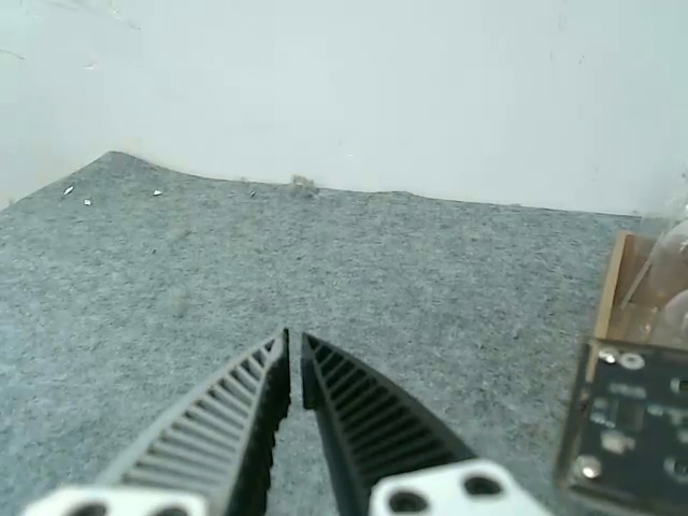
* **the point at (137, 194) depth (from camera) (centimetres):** 46
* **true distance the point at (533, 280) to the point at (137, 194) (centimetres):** 36
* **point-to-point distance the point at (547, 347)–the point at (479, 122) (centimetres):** 21
